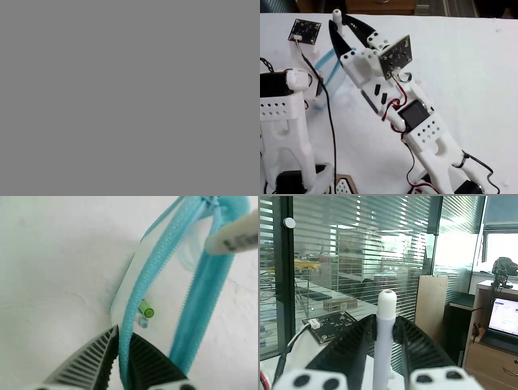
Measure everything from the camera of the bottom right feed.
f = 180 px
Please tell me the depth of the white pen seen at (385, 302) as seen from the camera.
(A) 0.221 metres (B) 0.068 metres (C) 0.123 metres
C
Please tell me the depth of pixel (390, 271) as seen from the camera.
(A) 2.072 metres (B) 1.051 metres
B
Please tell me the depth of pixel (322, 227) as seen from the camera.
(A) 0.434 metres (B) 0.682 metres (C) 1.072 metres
B
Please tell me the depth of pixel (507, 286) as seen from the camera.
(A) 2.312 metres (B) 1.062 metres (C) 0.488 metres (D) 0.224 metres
B
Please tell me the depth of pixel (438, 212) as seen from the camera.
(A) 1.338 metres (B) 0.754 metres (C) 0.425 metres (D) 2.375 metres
A
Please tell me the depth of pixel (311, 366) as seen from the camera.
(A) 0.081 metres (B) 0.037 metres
A
